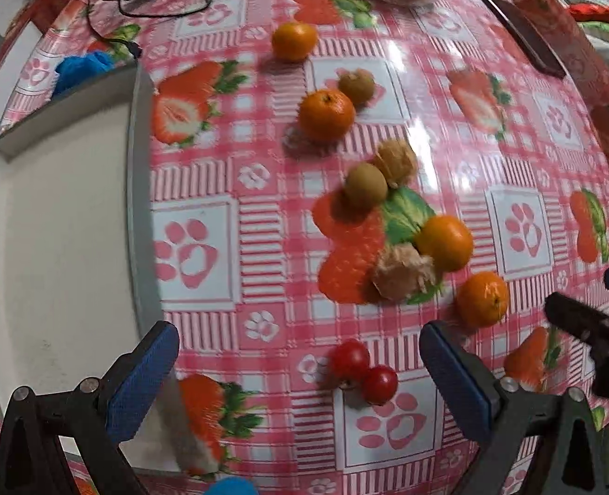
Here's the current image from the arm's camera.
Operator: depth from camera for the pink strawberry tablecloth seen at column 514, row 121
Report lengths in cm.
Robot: 20 centimeters.
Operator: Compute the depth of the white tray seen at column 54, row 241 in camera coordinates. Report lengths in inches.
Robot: Maybe 7 inches.
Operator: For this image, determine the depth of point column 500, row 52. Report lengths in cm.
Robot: I'd estimate 22 centimeters.
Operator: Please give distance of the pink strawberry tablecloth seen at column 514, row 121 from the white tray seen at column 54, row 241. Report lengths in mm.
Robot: Around 425 millimeters.
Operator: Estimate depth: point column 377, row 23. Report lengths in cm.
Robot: Approximately 21 centimeters.
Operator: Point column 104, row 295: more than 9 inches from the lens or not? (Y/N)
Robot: N
